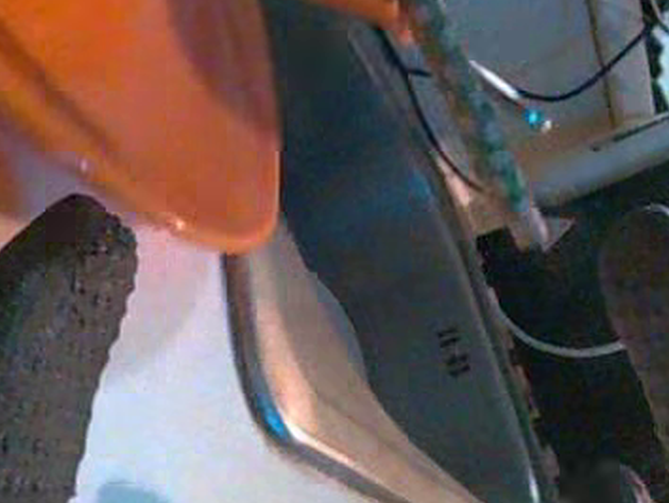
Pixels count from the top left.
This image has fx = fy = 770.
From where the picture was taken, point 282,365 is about 19.6 centimetres away.
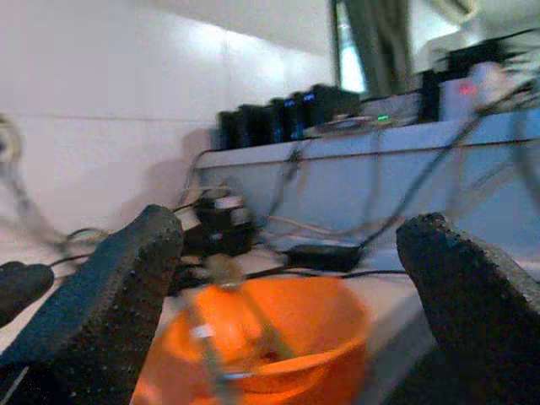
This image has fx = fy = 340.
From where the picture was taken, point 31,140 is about 64.3 centimetres away.
